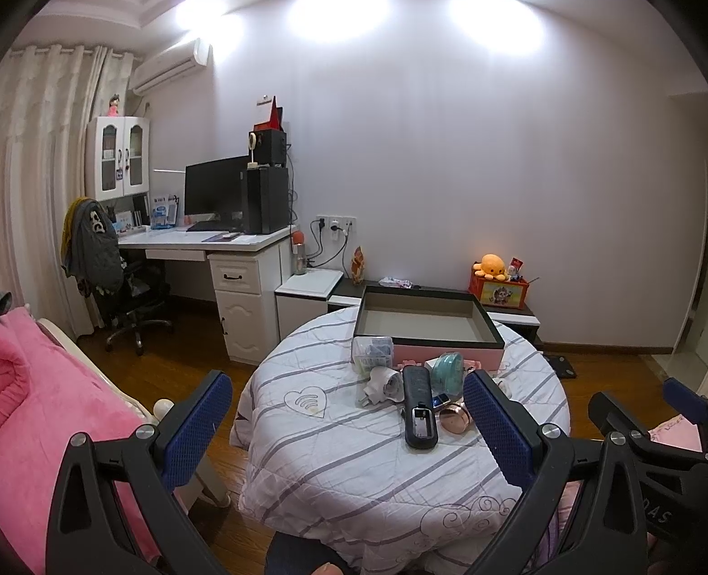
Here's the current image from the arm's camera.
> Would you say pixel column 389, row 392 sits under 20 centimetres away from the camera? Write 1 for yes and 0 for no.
0
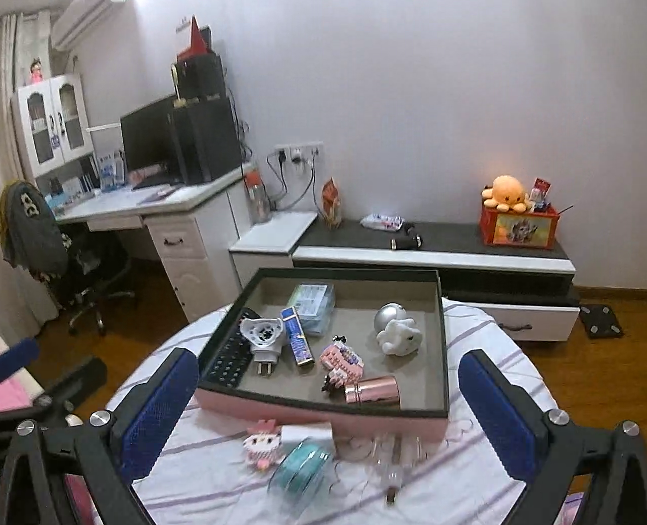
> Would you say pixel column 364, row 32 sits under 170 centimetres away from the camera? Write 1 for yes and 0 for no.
1
